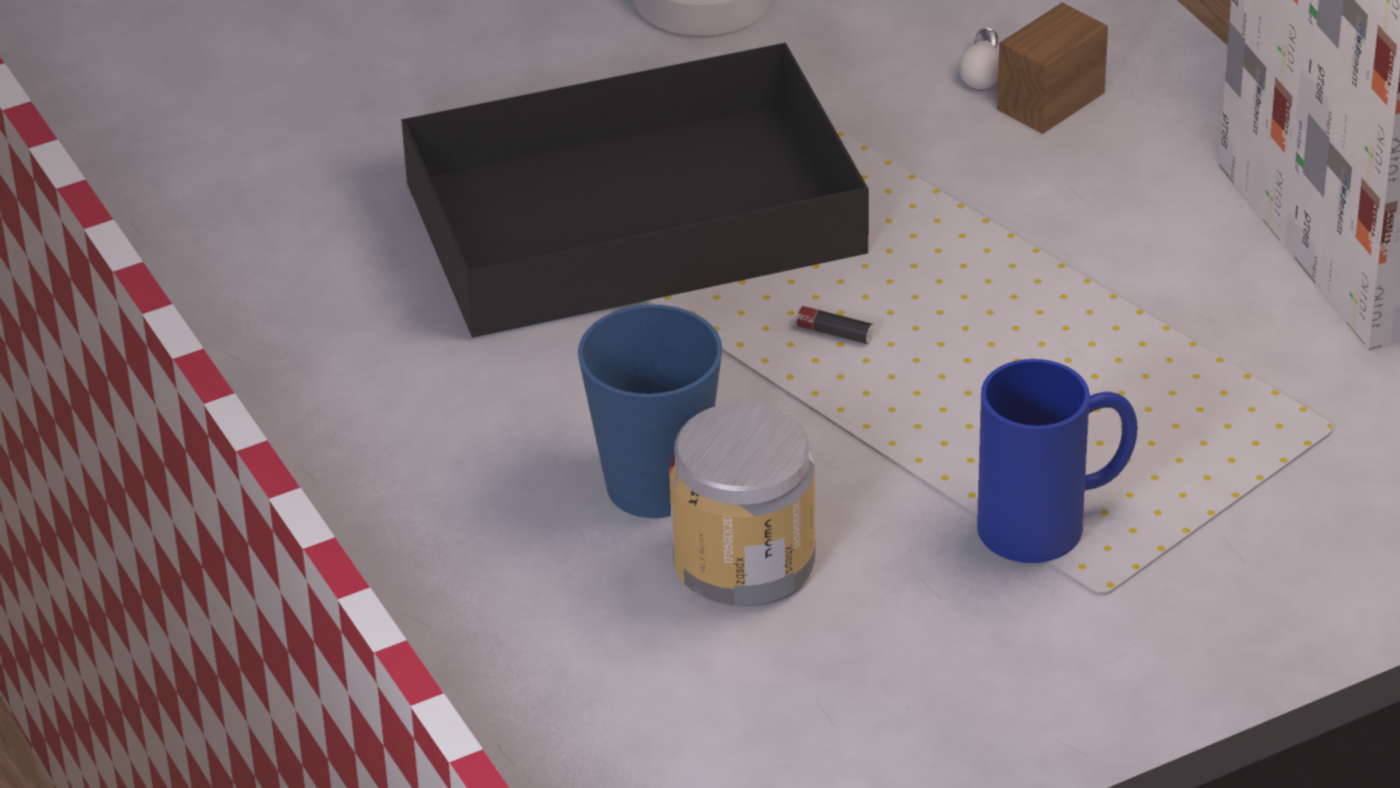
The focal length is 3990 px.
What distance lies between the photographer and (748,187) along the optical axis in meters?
2.756

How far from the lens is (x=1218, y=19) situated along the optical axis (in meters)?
4.033

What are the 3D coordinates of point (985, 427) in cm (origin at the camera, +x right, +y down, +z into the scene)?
(17.3, 2.0, 241.9)

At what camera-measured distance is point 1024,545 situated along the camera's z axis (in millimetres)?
2455

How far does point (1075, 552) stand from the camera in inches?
97.26

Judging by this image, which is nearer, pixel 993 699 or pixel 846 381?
pixel 993 699

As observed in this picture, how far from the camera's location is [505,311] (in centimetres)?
263.8

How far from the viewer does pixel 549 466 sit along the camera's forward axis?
254.8 centimetres

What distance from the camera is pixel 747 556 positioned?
2.410 m

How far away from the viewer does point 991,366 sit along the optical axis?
8.558 ft

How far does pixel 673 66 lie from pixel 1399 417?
0.569 meters

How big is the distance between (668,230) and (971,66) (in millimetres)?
312

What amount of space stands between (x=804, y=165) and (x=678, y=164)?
8.8cm

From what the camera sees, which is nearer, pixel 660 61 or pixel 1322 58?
pixel 1322 58

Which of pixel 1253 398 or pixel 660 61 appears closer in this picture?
pixel 1253 398

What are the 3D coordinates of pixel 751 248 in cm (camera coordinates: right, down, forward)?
(3.4, -9.7, 266.8)

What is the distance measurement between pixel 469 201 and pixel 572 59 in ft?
0.611
